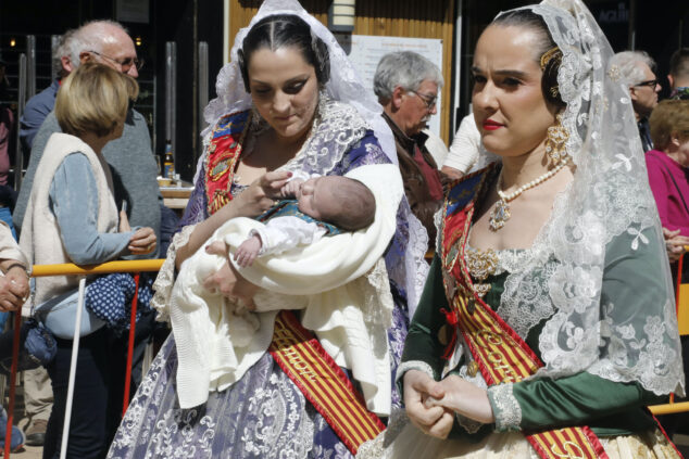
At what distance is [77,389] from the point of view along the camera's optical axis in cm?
350

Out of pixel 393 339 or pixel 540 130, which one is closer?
pixel 540 130

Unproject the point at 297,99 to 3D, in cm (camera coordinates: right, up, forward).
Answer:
(-15, 41, 283)

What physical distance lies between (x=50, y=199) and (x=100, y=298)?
42 cm

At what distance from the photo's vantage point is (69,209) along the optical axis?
3342 mm

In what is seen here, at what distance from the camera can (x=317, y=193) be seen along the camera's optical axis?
2.58 m

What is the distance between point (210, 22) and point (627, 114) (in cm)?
627

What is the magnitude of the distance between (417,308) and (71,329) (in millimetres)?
1683

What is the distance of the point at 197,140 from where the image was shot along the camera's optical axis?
760cm

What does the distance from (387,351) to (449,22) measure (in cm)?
611

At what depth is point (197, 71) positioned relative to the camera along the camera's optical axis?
7609 millimetres

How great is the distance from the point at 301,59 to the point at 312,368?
95 centimetres

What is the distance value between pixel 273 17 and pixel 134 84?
4.39 ft

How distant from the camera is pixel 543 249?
6.31ft

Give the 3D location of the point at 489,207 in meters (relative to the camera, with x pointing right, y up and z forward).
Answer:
(0.34, 0.05, 2.16)

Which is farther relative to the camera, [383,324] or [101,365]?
[101,365]

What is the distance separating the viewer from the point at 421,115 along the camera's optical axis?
4562 mm

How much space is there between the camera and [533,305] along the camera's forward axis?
1.92 m

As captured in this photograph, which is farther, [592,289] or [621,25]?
[621,25]

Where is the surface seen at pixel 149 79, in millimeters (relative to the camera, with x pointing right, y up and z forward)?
(-1811, 1393, 8445)

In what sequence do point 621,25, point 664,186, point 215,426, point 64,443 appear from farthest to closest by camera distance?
point 621,25
point 664,186
point 64,443
point 215,426

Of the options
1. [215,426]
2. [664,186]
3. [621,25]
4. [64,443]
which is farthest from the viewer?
[621,25]

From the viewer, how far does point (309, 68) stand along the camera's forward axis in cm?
286
